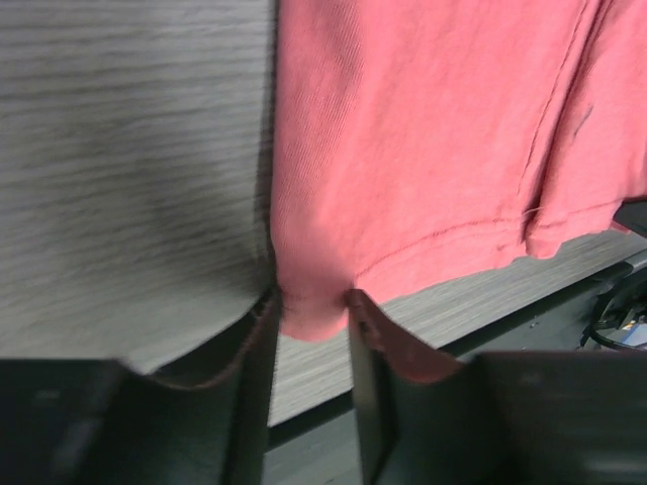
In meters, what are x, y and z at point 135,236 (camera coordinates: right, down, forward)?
(-0.055, -0.002, 0.115)

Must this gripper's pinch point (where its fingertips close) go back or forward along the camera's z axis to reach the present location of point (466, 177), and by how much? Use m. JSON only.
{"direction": "forward", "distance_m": 0.019}

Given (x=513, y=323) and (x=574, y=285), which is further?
(x=574, y=285)

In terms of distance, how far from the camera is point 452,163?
0.161 m

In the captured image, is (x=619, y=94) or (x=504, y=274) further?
(x=504, y=274)

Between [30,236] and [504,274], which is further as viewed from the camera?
[504,274]

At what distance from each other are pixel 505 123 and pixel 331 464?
0.718 feet

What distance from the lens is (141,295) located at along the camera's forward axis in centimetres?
12.5

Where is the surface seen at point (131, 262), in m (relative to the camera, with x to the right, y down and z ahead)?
(-0.057, 0.005, 0.118)

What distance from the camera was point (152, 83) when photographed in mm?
97

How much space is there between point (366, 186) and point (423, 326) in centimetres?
11.2

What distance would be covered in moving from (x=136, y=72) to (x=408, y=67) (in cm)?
8.1

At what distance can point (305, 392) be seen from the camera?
199 millimetres

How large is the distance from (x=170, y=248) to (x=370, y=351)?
2.81 inches

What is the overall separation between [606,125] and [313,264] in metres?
0.168

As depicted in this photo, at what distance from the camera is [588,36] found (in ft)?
0.535

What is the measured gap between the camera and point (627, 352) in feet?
0.114

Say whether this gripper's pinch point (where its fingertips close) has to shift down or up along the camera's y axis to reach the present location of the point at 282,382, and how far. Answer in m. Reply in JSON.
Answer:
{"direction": "down", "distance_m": 0.046}

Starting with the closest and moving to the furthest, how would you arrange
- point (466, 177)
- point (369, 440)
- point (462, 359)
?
1. point (369, 440)
2. point (466, 177)
3. point (462, 359)

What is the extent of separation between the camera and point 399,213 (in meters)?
0.159

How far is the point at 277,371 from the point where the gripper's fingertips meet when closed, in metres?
0.052

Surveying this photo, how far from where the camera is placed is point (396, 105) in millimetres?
133

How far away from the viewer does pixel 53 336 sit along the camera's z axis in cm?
11.7

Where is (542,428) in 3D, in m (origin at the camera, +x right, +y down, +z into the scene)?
(0.017, 0.014, 0.031)

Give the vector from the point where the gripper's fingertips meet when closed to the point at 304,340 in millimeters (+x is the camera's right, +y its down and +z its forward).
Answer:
(-5, 21, 13)

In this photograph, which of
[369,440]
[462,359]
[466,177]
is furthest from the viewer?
[462,359]

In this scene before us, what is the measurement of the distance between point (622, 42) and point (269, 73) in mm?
160
